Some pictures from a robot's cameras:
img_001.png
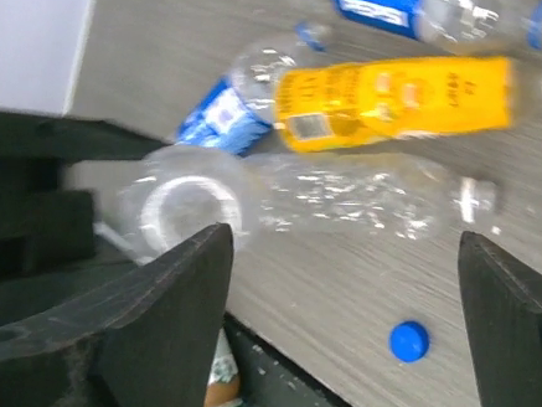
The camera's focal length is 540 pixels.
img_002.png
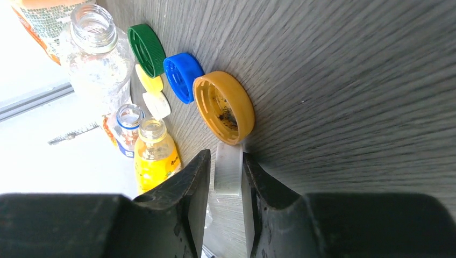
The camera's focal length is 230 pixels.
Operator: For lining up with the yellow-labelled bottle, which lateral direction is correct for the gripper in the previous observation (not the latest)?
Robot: right
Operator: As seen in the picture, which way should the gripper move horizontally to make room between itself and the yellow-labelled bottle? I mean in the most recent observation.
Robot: right
